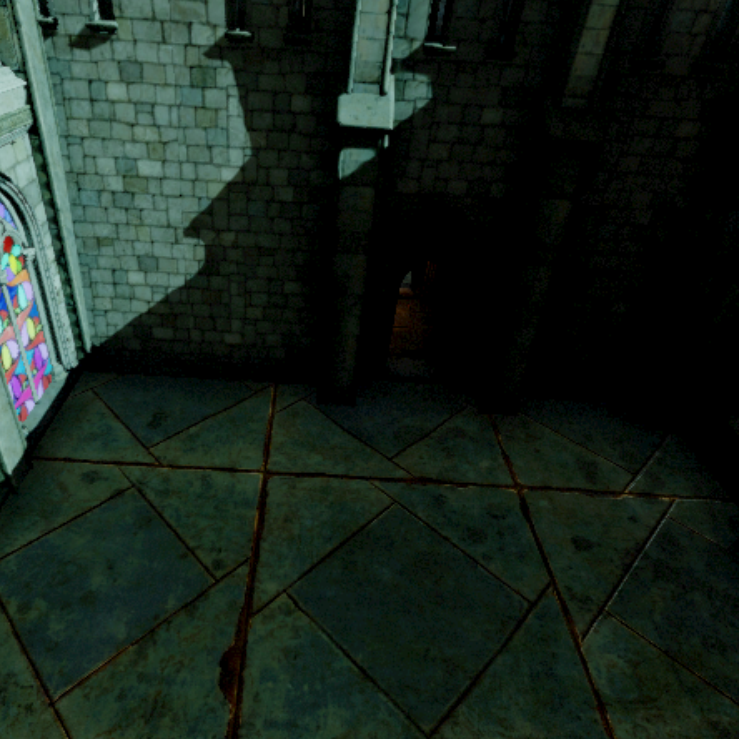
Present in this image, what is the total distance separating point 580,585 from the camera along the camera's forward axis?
26.9 ft

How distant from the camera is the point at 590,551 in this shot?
8.70 meters

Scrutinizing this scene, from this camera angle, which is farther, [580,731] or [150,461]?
[150,461]

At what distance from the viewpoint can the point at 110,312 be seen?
9963mm

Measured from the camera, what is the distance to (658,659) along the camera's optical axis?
753cm

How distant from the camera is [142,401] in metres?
9.88

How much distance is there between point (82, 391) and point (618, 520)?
32.0ft

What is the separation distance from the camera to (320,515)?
8459 millimetres

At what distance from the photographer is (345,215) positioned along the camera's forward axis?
28.3 feet

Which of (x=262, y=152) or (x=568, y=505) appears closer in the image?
(x=262, y=152)

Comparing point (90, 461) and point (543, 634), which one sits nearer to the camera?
point (543, 634)

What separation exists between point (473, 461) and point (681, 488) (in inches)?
140

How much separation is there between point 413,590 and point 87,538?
4.71 meters

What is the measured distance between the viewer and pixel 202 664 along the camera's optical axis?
6493mm

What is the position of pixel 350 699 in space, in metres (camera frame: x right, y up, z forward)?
(-0.27, -3.80, 6.50)

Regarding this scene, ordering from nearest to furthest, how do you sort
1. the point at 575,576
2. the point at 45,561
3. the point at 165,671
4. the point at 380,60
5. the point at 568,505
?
the point at 165,671 → the point at 45,561 → the point at 380,60 → the point at 575,576 → the point at 568,505

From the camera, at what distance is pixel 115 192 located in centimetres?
873

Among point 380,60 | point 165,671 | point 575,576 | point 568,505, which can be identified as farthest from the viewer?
point 568,505

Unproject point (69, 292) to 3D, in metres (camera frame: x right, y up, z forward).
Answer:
(-5.68, 1.46, 9.36)

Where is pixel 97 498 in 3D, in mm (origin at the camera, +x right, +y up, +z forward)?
(-4277, -2000, 8056)

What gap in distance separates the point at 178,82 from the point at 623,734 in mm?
10559

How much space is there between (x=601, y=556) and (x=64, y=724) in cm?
743

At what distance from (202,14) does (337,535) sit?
26.7 ft
